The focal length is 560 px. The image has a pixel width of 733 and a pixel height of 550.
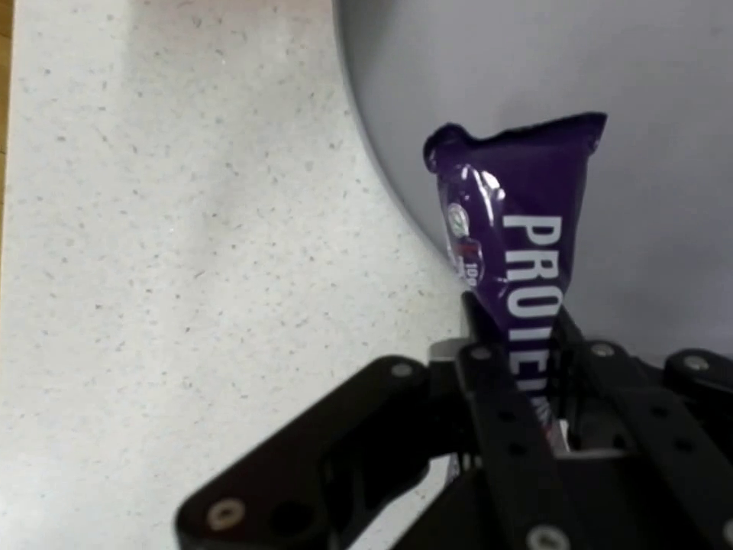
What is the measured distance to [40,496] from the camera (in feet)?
1.09

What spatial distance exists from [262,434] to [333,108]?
0.17 metres

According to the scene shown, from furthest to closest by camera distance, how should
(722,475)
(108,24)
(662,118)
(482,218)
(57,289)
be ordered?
(57,289)
(108,24)
(662,118)
(482,218)
(722,475)

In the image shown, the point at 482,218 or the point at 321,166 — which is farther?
the point at 321,166

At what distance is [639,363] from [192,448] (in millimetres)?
245

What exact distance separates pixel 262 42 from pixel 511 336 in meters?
0.15

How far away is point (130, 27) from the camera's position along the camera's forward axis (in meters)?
0.22

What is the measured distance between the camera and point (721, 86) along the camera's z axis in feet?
0.63

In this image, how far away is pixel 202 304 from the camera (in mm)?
265

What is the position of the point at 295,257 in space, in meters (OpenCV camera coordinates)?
(-0.031, -0.008, 0.248)

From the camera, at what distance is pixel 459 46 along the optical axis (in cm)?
19.9

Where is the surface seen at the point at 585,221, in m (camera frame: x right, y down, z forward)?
(0.088, -0.021, 0.218)

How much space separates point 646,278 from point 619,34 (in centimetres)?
9.6

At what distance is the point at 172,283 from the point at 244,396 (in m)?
0.07

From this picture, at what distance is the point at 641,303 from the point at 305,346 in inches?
5.91

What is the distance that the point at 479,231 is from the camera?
0.14 m

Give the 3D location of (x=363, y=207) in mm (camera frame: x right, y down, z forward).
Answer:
(-1, -28, 234)

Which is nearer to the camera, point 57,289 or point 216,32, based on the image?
point 216,32

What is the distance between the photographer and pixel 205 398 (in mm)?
287

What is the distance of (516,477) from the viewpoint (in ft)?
0.26

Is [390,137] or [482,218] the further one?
[390,137]

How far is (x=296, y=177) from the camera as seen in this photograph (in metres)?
0.23

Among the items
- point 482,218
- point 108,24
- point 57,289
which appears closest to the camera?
point 482,218
